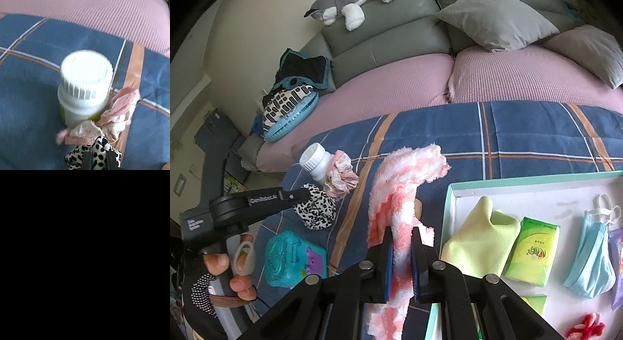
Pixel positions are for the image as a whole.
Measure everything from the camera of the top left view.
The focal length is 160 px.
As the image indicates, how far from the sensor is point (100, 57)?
0.537 ft

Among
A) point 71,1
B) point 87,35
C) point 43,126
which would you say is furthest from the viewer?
point 71,1

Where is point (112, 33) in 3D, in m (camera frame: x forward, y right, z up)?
(0.377, 0.063, 0.128)

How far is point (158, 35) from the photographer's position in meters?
0.41

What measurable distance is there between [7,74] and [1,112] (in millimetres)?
67

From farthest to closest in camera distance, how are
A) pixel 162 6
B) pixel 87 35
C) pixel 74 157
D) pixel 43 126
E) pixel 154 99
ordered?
pixel 162 6
pixel 87 35
pixel 154 99
pixel 43 126
pixel 74 157

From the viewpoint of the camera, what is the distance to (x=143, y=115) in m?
0.23

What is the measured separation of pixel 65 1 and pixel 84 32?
18.6 centimetres

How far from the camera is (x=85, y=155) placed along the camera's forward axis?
103 millimetres

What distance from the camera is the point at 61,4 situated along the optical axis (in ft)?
1.43

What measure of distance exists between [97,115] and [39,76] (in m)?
0.12

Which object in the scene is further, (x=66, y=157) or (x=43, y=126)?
(x=43, y=126)

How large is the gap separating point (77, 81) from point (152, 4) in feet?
1.89

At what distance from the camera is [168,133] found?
217 mm

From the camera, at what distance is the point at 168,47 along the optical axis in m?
0.40

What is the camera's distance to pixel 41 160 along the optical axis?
181 mm

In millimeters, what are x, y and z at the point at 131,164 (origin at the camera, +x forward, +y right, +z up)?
(188, 61, -102)

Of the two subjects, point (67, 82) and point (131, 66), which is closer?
point (67, 82)

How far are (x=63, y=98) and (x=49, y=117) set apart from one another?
6.2 centimetres

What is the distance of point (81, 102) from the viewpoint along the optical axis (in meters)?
0.16

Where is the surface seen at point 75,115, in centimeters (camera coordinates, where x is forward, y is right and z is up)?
(17.4, -1.1, -3.3)

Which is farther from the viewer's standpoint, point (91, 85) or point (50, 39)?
point (50, 39)

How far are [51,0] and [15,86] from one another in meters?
0.34
